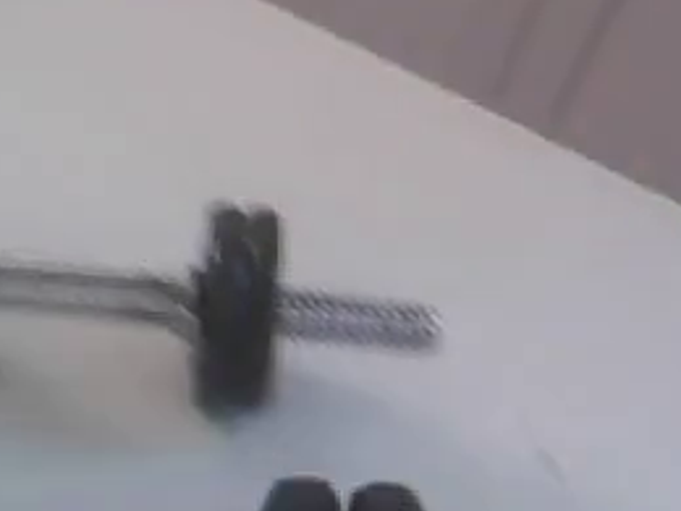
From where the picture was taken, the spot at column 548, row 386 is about 643 millimeters away.
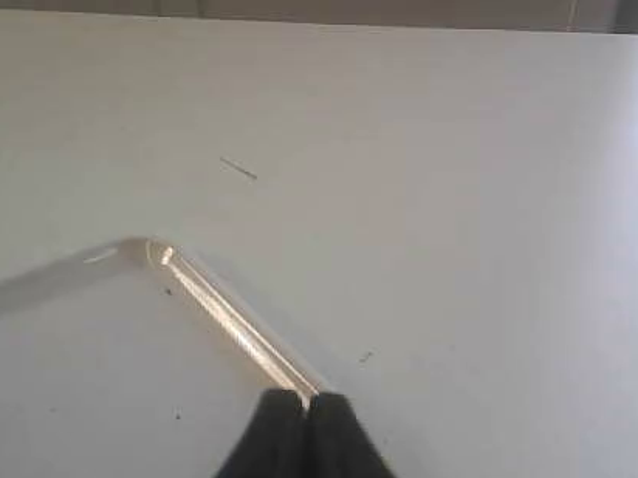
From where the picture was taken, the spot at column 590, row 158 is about 522 millimeters away.
